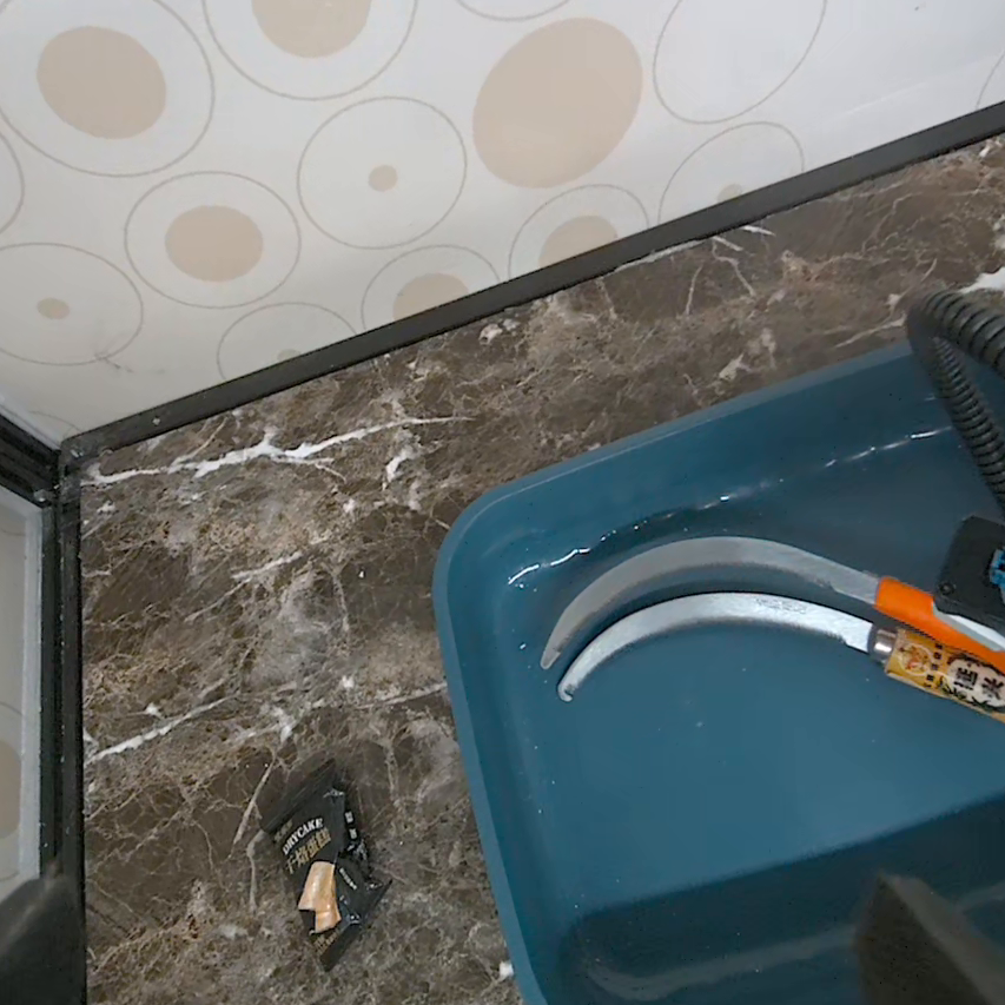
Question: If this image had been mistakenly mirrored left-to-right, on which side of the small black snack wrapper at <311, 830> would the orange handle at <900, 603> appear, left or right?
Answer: Left

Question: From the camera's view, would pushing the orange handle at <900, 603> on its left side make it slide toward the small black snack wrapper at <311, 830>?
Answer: No

